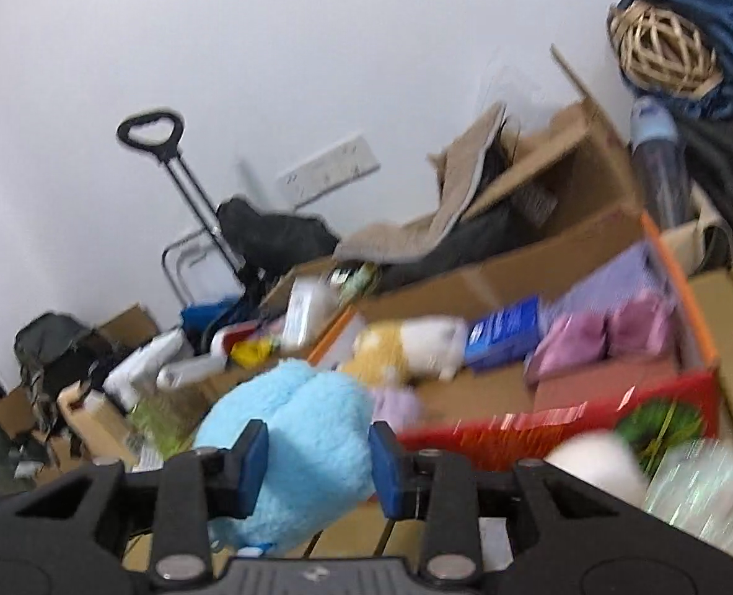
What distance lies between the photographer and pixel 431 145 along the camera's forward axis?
952 mm

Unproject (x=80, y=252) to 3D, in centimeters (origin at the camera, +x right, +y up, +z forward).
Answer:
(-103.7, 18.0, 144.6)

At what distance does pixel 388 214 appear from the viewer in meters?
1.06

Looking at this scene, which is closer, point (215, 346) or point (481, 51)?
point (215, 346)

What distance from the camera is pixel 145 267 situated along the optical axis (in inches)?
54.06

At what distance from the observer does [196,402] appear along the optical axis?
0.63m

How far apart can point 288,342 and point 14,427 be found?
5.303 feet

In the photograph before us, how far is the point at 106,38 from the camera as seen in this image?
1035 millimetres

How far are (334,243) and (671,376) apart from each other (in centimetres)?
74.4

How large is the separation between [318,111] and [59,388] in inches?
47.74

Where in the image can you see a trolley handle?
(150, 130)

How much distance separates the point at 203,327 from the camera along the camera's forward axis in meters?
1.20

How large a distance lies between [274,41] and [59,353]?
4.030 ft

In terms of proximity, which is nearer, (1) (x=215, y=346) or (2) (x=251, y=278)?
(1) (x=215, y=346)

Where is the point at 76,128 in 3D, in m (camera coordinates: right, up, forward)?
(-0.922, 0.571, 1.210)

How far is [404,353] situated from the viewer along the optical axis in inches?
16.87

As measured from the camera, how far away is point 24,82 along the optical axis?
117.6cm

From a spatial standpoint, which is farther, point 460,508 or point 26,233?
point 26,233
